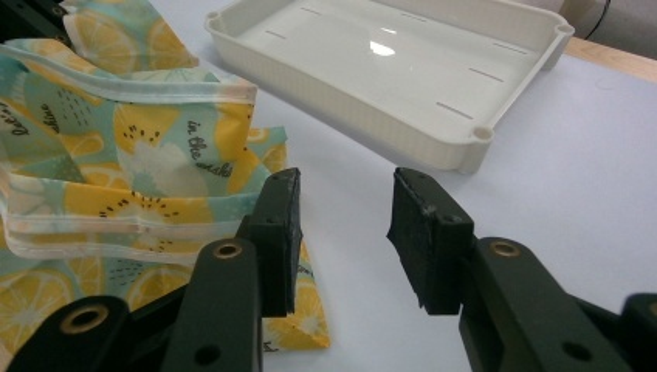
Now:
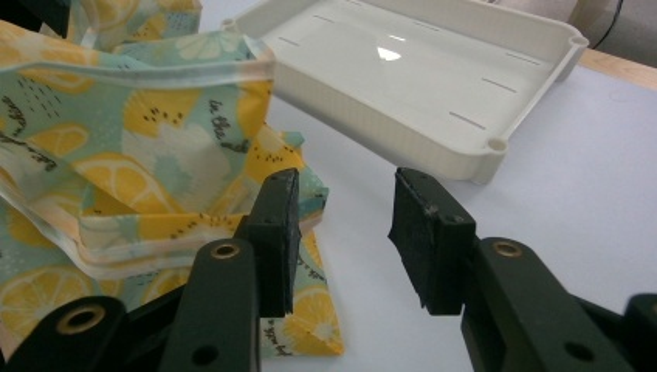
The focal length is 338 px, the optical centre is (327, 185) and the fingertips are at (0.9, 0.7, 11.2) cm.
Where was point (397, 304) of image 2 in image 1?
[386, 297]
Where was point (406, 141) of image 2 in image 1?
[393, 132]
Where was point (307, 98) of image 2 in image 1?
[293, 90]
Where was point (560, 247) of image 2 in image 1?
[546, 235]
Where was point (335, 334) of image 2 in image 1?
[321, 327]
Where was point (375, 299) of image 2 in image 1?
[363, 292]
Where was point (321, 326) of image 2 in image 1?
[306, 319]
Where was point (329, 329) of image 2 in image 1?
[314, 322]
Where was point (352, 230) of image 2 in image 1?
[339, 222]
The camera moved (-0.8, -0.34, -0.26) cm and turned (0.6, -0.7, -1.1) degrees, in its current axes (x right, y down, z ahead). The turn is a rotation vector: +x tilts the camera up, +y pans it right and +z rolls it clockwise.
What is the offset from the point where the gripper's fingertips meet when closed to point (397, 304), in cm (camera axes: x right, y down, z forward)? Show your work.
Match in image 1: (386, 297)
Lens distortion: small
With the camera's turn undone = (386, 297) rotated by (-0.6, 0.7, 1.1) degrees = (388, 302)
Shift in x = 388 - 397 = -9 px, too small to triangulate
Depth ~ 21.3 cm
Right of the camera = (x - centre x) * depth / focal length = (397 - 327) * 21.3 / 338 = 4.4 cm
Down from the camera = (y - centre y) * depth / focal length = (304 - 185) * 21.3 / 338 = 7.5 cm
Offset = (right, down, depth) - fingertips = (4.4, 7.5, 21.3) - (0.9, 0.7, 11.2) = (3.5, 6.8, 10.1) cm
Between the fingers? no
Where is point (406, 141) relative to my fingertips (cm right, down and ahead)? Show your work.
Match in image 1: (393, 132)
Lens distortion: small
With the camera's turn undone = (393, 132) rotated by (-0.6, 0.7, 1.1) degrees = (398, 137)
Shift in x = 398 - 406 = -8 px, too small to triangulate
Depth ~ 27.1 cm
Right of the camera = (x - centre x) * depth / focal length = (406 - 327) * 27.1 / 338 = 6.3 cm
Down from the camera = (y - centre y) * depth / focal length = (141 - 185) * 27.1 / 338 = -3.5 cm
Offset = (right, down, depth) - fingertips = (6.3, -3.5, 27.1) - (0.9, 0.7, 11.2) = (5.4, -4.2, 15.9) cm
Between the fingers? no
